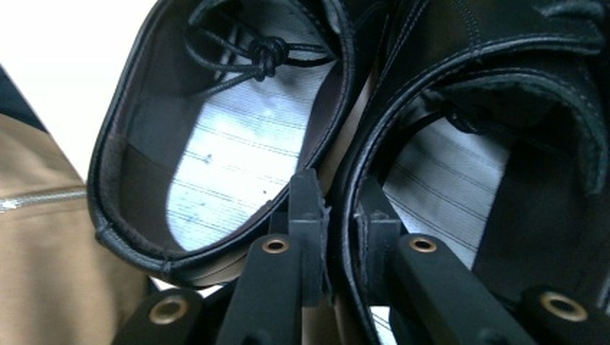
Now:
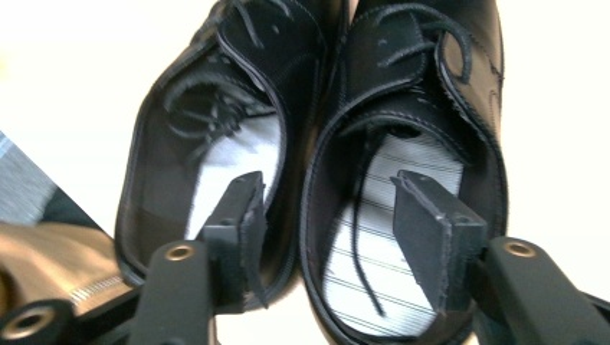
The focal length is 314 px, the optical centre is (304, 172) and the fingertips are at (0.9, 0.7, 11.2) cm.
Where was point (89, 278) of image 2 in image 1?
[24, 188]
